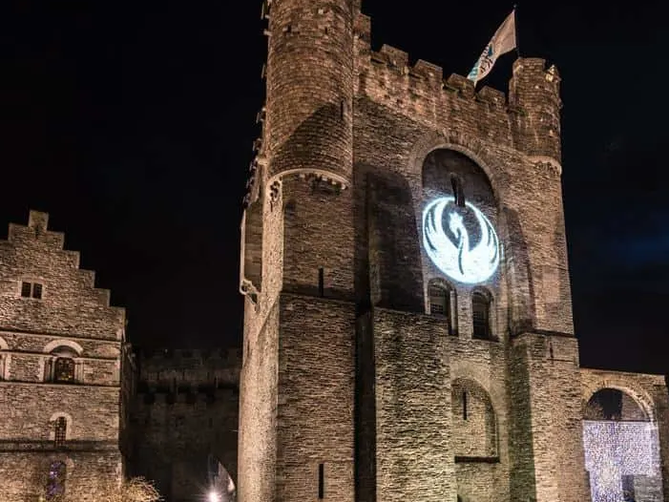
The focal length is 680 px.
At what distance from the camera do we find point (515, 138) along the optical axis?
23283mm

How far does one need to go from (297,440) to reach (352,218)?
6256mm

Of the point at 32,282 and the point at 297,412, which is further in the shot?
the point at 32,282

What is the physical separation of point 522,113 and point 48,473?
21.0 m

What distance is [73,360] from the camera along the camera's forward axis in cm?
2656

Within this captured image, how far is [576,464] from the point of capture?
19.5 metres

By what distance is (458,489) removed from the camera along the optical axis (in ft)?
61.2

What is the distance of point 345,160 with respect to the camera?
18.9 metres

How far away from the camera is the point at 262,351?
19.6 meters

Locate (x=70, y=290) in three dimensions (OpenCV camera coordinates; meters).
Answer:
(-9.99, 1.53, 27.13)

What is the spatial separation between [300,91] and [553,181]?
9.66 m

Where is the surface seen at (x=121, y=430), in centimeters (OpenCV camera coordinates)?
(-857, 732, 2849)

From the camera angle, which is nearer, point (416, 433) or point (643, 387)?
point (416, 433)

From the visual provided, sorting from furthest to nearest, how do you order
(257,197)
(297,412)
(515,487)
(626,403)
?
1. (626,403)
2. (257,197)
3. (515,487)
4. (297,412)

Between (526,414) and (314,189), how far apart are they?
8.88 meters

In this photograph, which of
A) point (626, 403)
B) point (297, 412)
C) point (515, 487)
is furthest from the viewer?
point (626, 403)

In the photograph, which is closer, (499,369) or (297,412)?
(297,412)

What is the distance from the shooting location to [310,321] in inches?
671

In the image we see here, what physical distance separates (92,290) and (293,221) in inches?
507

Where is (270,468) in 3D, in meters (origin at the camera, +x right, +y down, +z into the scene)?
(-1.50, 5.19, 16.36)

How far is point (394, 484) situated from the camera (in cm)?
1632

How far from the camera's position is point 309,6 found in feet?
65.0

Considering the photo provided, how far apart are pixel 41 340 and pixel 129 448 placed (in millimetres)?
7168
